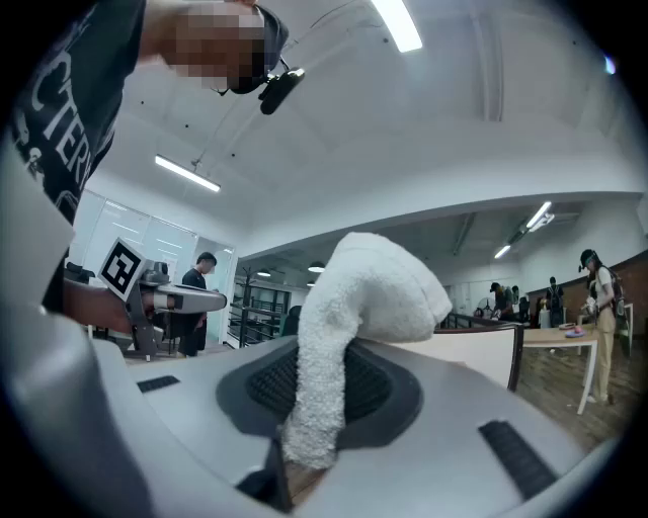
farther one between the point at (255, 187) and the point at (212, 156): The point at (255, 187).
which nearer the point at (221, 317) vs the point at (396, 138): The point at (396, 138).
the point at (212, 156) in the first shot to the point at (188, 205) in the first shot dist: 1.20 m.
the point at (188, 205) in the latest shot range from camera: 2.65 m.
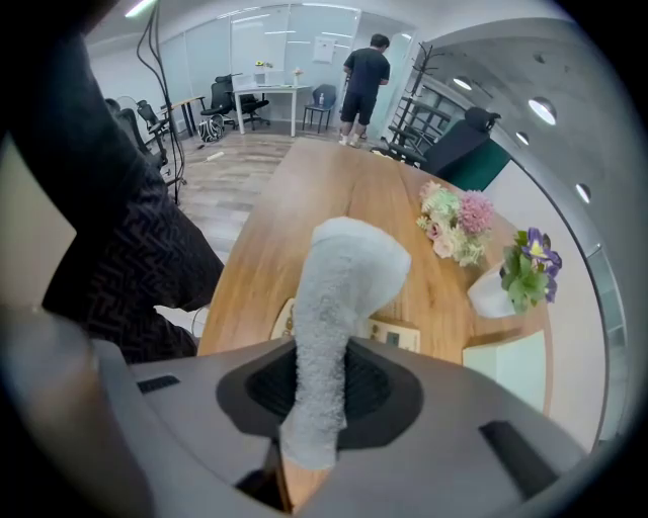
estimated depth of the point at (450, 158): 0.77 m.
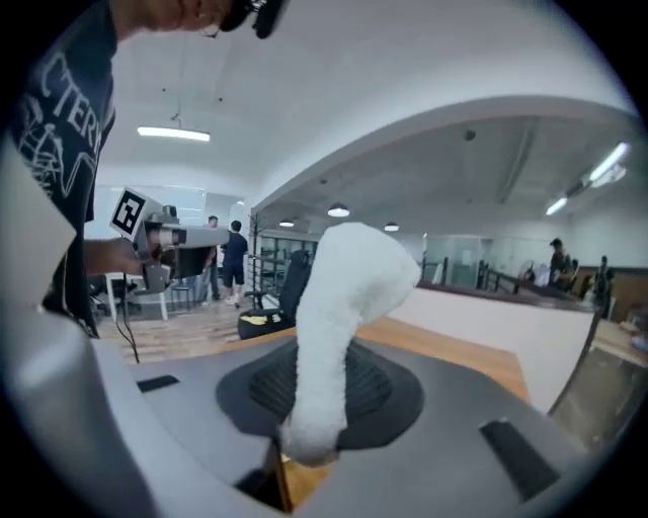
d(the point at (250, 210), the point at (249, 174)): 0.88 m.
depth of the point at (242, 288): 3.38 m.
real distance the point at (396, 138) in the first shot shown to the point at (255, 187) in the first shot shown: 3.20 m.
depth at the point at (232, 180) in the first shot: 3.11 m.
